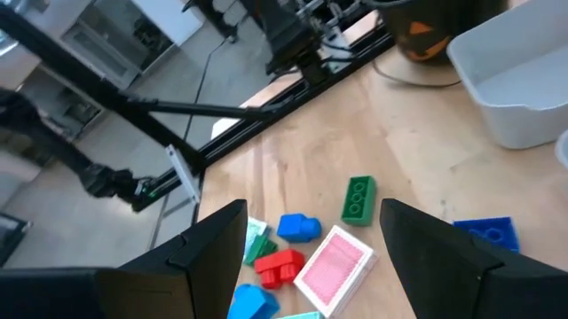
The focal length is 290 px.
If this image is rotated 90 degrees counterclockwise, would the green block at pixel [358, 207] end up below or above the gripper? Above.
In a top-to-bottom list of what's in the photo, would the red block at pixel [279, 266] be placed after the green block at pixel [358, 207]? Yes.
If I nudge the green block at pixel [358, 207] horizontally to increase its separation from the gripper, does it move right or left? Right.
